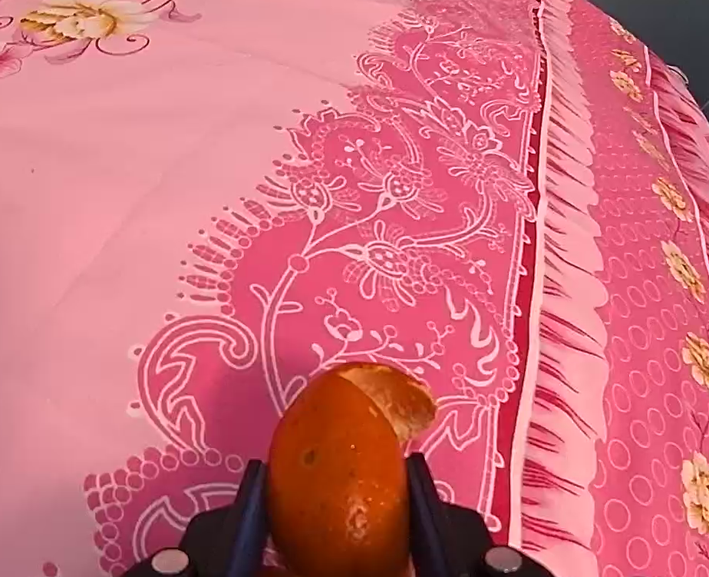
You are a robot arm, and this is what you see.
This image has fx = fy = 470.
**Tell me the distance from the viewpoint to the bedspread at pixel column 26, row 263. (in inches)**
The depth is 5.3 inches.

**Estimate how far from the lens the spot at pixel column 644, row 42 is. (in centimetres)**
Depth: 113.2 centimetres.

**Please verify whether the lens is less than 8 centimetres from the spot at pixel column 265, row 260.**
No.

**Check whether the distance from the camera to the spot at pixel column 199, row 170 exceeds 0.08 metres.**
Yes.

